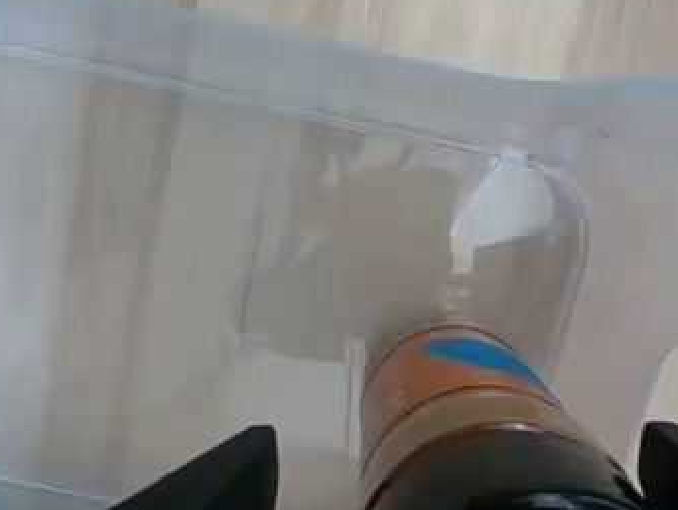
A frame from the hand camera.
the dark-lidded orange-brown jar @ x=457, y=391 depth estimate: 4 in
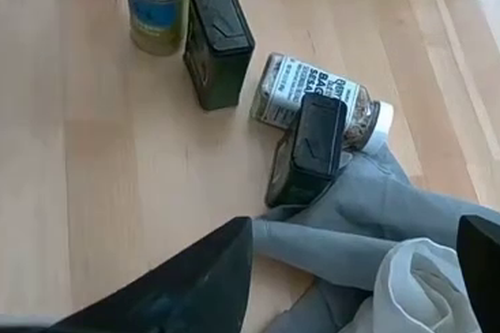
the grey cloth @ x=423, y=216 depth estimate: 11 in
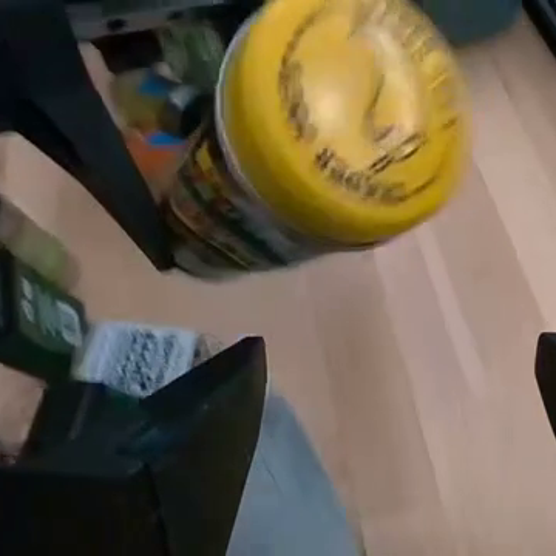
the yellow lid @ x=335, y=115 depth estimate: 4 in
